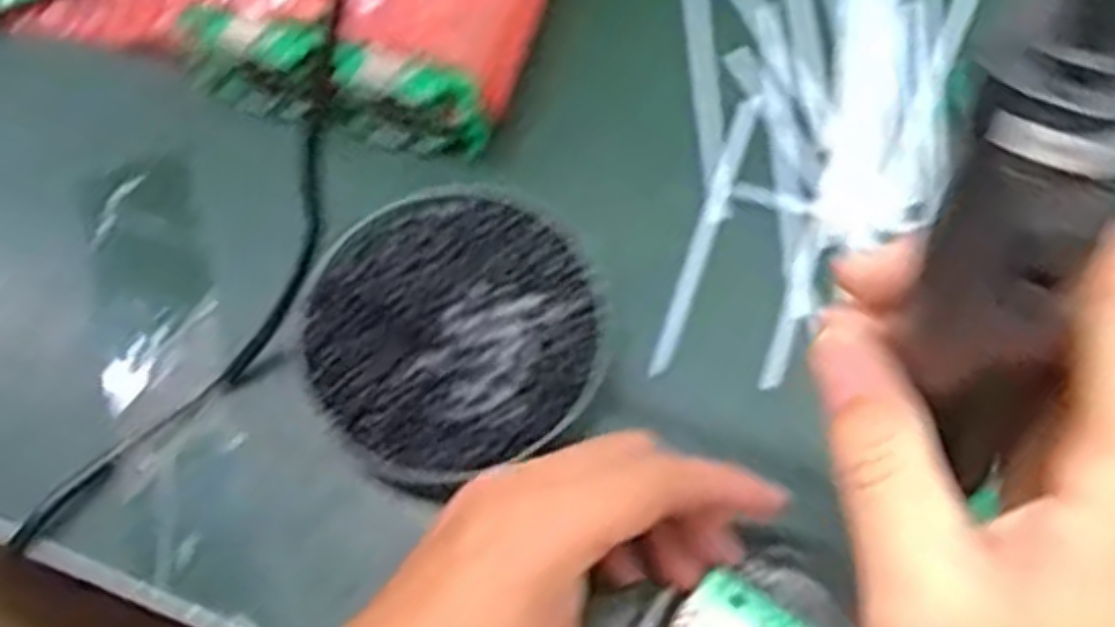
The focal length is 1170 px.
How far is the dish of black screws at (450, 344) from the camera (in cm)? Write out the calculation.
Endpoints: (442, 190), (442, 499)
Real size ≈ 11.7 cm
Size in pixels = 499 - 190 = 309 px
Distance = focal length * real size / size in pixels = 1170 * 11.7 / 309 = 44.3 cm
